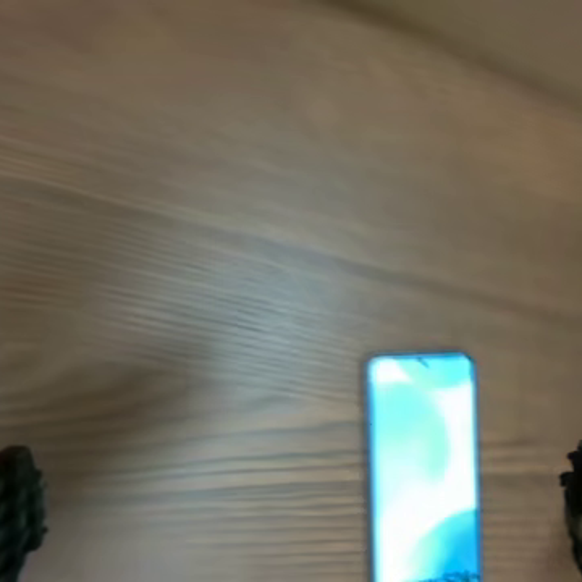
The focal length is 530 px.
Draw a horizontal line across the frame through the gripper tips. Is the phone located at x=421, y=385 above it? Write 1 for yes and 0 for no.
1.
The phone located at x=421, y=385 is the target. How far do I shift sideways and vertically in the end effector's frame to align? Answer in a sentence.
It's 8.4 centimeters right and 13.0 centimeters down in the gripper's frame.
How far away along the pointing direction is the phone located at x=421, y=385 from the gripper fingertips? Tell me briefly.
20.5 centimeters or so.
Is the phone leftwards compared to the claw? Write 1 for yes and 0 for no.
0
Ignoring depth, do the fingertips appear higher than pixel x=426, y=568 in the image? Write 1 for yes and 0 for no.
1.
